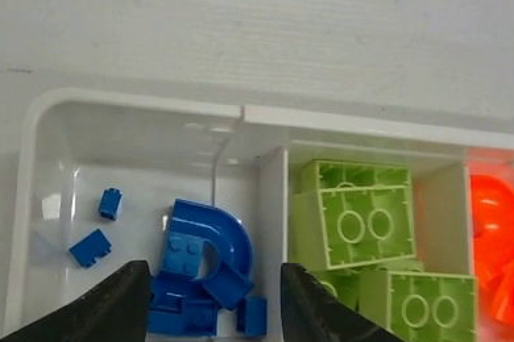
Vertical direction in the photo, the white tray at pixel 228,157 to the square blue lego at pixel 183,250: down.
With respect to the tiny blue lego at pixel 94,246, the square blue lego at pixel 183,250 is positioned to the right in the frame.
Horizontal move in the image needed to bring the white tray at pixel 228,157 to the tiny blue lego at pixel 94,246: left.
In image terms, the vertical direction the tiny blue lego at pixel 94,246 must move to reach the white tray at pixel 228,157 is up.
